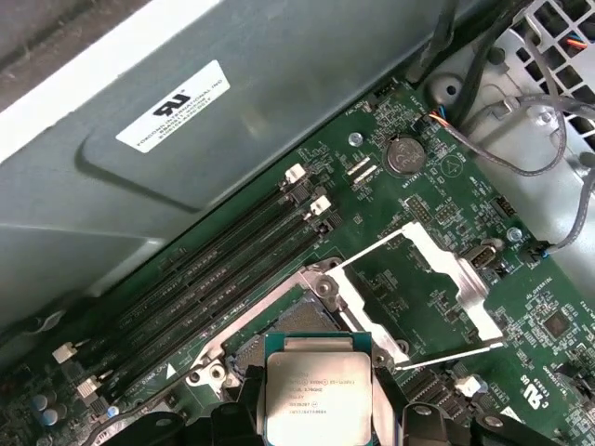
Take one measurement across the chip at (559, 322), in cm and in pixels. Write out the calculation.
True size ≈ 1.3 cm
Edge pixels: (548, 332), (566, 317)
Size in the image = √((566 − 548)² + (332 − 317)²) = 23 px
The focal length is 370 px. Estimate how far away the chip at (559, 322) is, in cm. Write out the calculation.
Distance = focal length × true size / size in the image = 370 × 1.3 / 23 = 20.9 cm
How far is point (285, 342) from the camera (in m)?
0.15
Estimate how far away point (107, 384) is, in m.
0.18
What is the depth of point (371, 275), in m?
0.20
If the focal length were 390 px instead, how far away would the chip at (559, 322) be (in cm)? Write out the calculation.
Distance = focal length × true size / size in the image = 390 × 1.3 / 23 = 22.0 cm
